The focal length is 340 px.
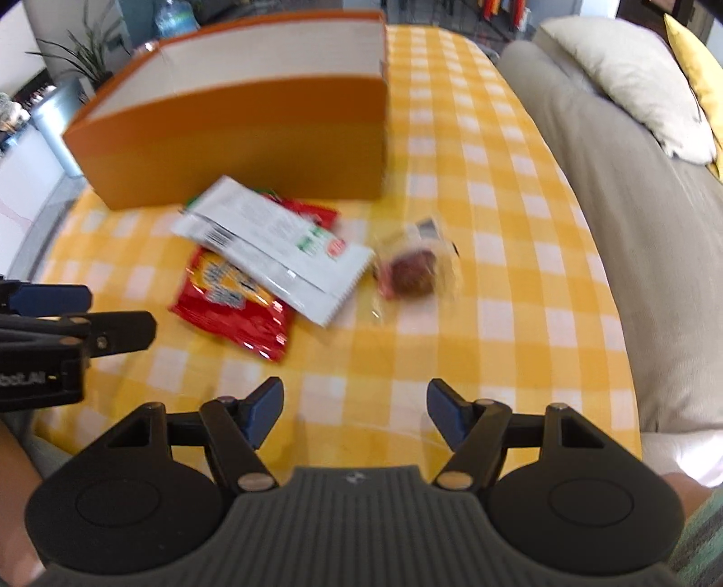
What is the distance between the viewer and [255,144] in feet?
0.725

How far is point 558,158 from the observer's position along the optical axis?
1.567ft

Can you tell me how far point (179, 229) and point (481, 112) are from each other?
361mm

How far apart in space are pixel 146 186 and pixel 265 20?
236 millimetres

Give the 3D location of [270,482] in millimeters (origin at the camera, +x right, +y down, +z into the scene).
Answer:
(-16, 33, 56)

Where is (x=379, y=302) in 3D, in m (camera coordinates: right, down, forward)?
(0.015, -0.001, 0.227)

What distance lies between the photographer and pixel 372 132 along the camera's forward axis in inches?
8.31

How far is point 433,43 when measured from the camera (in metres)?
0.471

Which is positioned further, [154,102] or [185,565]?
[154,102]

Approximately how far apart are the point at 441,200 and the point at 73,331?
10.59 inches

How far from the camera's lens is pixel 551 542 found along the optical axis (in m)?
0.037

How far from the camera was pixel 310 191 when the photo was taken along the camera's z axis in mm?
265

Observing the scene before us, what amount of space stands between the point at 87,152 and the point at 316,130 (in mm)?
214

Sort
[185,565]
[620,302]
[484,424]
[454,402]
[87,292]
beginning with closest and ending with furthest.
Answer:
[185,565]
[484,424]
[454,402]
[87,292]
[620,302]

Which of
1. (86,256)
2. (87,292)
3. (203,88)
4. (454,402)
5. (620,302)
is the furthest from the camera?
(620,302)

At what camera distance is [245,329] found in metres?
0.206

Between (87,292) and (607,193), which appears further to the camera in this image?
(607,193)

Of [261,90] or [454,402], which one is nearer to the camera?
[454,402]

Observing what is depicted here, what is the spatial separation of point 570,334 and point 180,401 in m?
0.277

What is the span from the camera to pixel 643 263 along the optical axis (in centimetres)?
30.9

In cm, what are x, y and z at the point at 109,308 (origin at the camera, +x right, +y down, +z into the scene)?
(-20.8, 0.3, 22.8)

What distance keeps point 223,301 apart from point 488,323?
0.176 m

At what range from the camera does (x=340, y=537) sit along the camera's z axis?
0.140 feet
